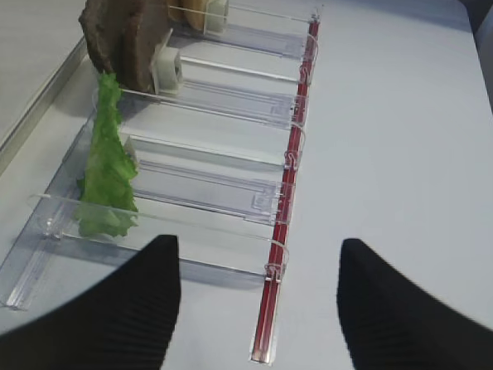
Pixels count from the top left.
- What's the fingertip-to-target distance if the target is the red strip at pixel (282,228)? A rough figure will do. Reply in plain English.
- The straight-line distance between the gripper tips and the red strip is 8 in.
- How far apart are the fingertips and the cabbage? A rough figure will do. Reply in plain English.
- The distance from the fingertips to the cabbage is 7 in.
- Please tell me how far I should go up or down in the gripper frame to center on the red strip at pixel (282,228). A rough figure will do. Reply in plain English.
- The up/down move of the end effector in its own frame that lines it up with the red strip at pixel (282,228) is 4 in down.
